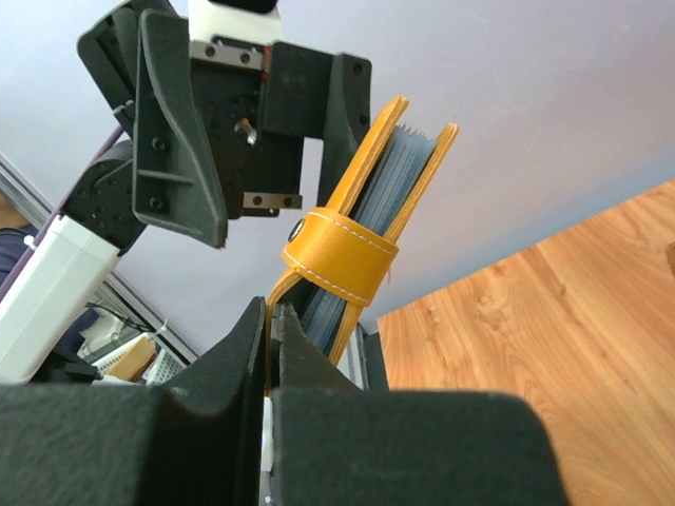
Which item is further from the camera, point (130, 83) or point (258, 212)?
point (130, 83)

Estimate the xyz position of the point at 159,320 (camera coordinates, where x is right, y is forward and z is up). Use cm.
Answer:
(-31.1, 76.7, -11.9)

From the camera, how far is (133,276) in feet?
2.404

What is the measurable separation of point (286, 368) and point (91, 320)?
140.5 centimetres

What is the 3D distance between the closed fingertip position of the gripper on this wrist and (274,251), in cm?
58.3

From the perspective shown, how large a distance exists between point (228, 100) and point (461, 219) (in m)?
0.533

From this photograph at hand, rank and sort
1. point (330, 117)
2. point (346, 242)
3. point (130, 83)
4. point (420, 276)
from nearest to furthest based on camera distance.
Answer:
point (346, 242) < point (330, 117) < point (130, 83) < point (420, 276)

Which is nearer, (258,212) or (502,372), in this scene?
(258,212)

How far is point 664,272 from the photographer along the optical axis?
0.556 m

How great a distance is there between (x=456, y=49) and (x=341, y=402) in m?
0.637

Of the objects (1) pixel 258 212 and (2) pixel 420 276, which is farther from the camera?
(2) pixel 420 276

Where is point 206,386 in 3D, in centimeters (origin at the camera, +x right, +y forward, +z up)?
(-2.3, 7.6, -2.3)

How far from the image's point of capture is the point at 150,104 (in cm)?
20.8

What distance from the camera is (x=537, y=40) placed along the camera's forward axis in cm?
59.1

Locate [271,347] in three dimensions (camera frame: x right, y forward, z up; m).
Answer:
(-0.015, 0.103, -0.022)

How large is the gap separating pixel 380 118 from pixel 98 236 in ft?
0.854

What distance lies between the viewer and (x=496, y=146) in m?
0.656

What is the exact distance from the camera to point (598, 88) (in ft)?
2.048

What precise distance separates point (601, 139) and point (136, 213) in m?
0.653

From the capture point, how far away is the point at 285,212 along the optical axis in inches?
27.26

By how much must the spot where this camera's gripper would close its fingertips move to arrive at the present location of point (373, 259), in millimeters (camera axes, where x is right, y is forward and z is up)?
(32, -8, 17)

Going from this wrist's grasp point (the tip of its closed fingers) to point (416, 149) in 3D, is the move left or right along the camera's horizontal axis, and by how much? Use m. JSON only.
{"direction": "right", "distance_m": 0.045}

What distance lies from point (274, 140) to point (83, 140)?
485 millimetres

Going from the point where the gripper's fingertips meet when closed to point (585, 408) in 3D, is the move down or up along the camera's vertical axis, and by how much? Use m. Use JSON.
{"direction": "down", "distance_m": 0.138}

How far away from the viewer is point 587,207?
0.707 metres

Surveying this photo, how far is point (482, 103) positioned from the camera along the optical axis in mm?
627

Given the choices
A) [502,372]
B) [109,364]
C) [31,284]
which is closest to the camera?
[31,284]
